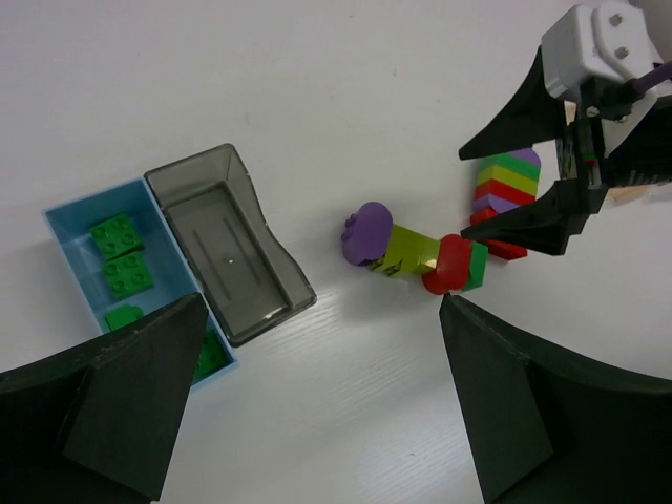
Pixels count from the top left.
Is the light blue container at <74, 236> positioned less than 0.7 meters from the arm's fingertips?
Yes.
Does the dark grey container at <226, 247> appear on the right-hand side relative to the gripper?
No.
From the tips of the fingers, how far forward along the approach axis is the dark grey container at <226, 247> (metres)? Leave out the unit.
0.18
